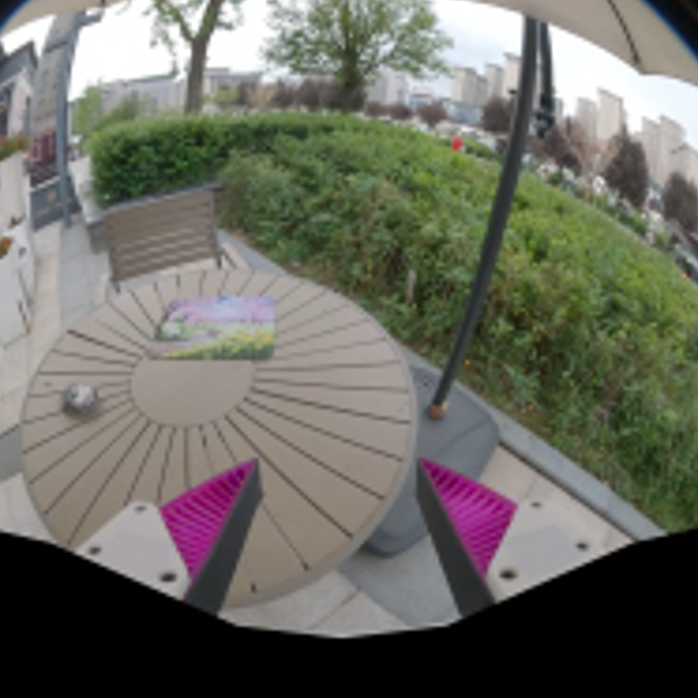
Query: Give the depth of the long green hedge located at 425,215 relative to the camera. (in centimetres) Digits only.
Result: 192.5
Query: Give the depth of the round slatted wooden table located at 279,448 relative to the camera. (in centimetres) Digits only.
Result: 47.8
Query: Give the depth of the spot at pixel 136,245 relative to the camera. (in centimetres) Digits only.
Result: 108.7
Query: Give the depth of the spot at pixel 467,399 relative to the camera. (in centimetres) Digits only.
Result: 149.1
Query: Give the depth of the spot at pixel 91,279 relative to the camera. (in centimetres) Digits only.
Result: 217.5
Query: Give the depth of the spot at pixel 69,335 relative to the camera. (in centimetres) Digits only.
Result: 58.0
